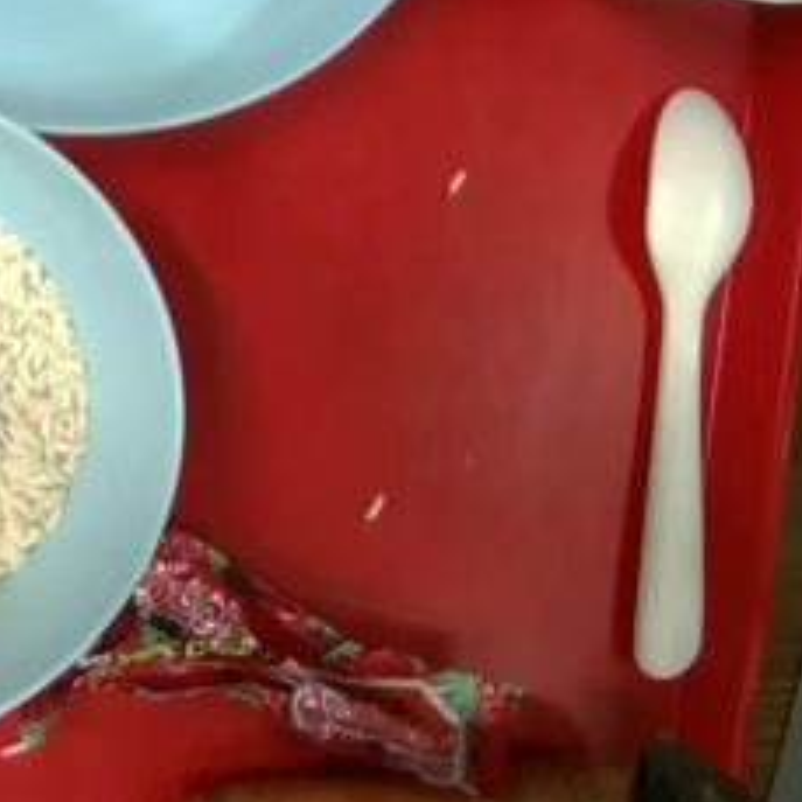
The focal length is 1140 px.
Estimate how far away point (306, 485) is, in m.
0.274
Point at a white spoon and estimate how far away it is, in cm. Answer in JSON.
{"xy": [702, 176], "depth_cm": 29.3}
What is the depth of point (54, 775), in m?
0.263
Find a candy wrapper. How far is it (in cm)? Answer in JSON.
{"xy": [211, 635], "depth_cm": 26.5}
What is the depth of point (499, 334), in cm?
28.7
